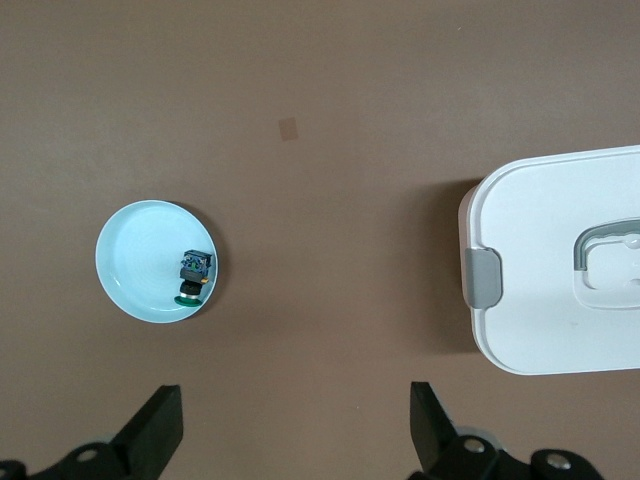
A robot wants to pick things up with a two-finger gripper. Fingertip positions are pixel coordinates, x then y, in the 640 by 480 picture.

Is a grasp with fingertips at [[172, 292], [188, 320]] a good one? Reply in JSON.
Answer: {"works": true}

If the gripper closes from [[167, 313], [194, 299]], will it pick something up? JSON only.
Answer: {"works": false, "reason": "too_narrow"}

